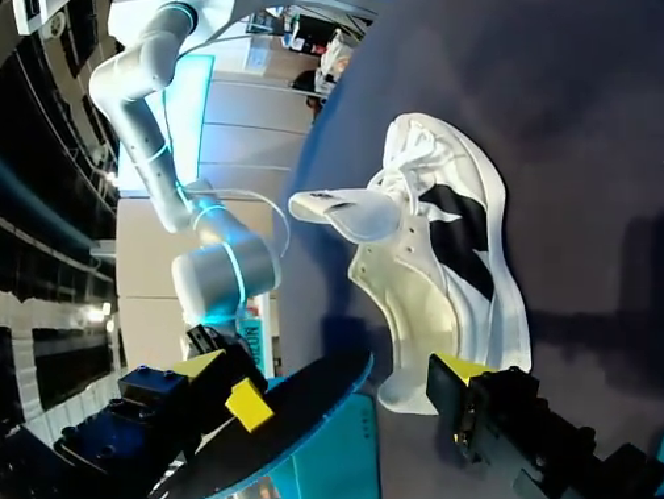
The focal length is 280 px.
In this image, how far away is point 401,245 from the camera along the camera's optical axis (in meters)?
0.182

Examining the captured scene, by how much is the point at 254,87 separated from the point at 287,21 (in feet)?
2.692

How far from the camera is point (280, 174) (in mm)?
2441

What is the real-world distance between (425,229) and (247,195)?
2259 mm

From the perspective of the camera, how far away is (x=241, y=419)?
15.1cm

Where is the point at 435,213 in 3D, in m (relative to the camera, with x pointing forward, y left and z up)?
(0.200, -0.079, 0.027)

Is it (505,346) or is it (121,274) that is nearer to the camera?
(505,346)

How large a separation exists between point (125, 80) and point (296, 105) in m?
2.678

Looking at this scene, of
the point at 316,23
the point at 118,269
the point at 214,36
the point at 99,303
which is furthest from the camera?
the point at 99,303

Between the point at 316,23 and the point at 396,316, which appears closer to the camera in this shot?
the point at 396,316

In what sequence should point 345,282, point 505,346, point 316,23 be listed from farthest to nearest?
point 316,23 → point 345,282 → point 505,346

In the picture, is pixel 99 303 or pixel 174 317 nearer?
pixel 174 317

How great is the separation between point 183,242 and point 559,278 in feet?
7.603

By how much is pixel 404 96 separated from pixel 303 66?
296.9 centimetres

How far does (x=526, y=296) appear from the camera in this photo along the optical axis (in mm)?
187

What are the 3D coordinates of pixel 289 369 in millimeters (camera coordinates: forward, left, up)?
(871, 141, -404)

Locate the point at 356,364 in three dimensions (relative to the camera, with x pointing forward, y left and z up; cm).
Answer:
(16.5, -1.6, -7.2)

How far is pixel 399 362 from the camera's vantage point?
0.201 metres

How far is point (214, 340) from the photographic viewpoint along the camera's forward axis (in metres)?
0.232

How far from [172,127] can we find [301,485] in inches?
83.95

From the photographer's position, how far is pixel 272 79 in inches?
108.44

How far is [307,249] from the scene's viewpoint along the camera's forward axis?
71.9cm

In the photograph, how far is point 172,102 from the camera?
1573 mm
